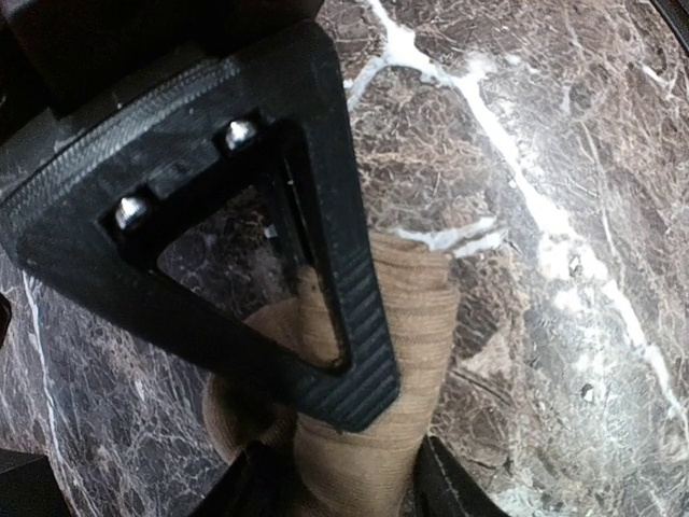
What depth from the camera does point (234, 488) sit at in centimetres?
6.8

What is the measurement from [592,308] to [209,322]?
10.4 centimetres

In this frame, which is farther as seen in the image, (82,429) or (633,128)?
(82,429)

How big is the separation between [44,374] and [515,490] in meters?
0.22

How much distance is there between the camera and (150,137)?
0.05 m

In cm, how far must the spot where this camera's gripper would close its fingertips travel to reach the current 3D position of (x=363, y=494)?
1.3

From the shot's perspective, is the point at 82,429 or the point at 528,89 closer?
the point at 528,89

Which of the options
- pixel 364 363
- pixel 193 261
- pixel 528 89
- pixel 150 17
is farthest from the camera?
pixel 193 261

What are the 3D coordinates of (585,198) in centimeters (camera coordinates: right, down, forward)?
(7.6, -1.9, 9.4)

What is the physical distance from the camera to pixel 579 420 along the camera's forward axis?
0.09 meters

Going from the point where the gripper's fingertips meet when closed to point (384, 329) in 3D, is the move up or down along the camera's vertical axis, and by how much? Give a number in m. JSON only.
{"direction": "up", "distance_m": 0.039}

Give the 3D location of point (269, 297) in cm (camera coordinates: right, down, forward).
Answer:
(-2.1, 1.2, 11.8)

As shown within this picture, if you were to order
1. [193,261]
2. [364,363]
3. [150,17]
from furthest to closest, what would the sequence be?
[193,261], [364,363], [150,17]

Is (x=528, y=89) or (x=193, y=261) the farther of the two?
(x=193, y=261)

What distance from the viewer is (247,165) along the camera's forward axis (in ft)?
0.23

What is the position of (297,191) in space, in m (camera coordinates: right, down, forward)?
(-0.007, -0.013, 0.071)

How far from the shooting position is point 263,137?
0.197 feet

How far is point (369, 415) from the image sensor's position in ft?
0.26

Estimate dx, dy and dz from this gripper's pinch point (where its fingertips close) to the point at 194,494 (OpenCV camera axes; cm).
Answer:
(-6.1, 4.3, 3.2)

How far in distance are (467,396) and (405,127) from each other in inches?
3.33

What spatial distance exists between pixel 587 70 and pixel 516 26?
2.9 cm

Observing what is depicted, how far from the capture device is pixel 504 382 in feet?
0.32

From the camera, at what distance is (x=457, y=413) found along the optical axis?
0.334ft

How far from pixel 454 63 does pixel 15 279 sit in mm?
247

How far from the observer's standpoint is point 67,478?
148mm

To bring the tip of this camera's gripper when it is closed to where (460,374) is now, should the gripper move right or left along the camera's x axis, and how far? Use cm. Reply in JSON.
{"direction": "right", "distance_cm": 3.5}

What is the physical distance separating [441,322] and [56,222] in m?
0.08
